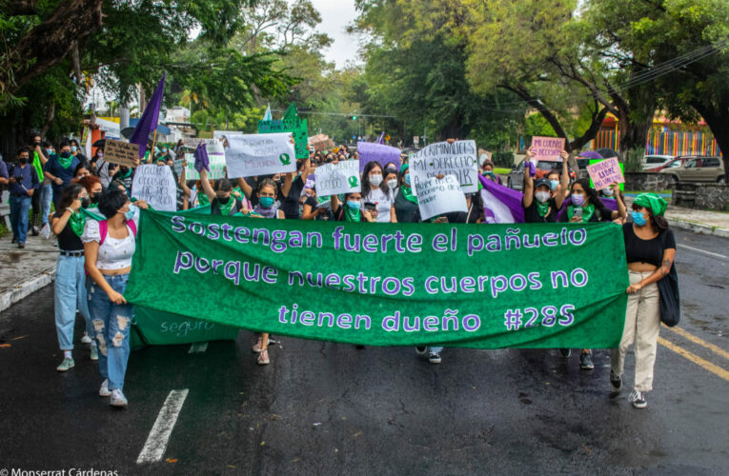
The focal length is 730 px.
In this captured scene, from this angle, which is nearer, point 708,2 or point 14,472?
point 14,472

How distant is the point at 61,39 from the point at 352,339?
25.8 ft

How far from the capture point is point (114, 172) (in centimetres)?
1154

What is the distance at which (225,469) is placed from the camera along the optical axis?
4.39 meters

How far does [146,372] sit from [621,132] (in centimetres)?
3315

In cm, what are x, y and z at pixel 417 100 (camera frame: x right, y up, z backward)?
(308, 796, -4219)

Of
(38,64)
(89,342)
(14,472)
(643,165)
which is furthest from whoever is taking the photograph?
(643,165)

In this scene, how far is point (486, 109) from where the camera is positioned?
135ft

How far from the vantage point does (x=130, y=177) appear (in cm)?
987

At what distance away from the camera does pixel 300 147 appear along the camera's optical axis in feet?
29.6

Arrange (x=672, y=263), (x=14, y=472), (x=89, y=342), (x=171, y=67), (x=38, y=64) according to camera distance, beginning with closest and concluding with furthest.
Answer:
(x=14, y=472), (x=672, y=263), (x=89, y=342), (x=38, y=64), (x=171, y=67)

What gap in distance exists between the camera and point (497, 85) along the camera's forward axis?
124 ft

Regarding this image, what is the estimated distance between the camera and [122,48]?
2106 centimetres

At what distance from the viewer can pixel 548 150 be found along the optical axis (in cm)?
852

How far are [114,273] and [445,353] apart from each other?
3161mm

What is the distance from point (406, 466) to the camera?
4.45 m

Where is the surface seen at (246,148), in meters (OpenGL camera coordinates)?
(-1.29, 0.97, -7.96)

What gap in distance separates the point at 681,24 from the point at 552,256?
21.2 metres

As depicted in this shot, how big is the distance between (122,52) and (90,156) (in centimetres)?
1161

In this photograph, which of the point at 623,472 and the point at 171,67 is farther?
the point at 171,67

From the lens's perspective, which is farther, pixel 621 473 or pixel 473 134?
pixel 473 134

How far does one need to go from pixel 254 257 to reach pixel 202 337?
1662mm

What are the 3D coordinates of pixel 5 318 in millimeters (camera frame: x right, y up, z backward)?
(-4175, -936, -8484)
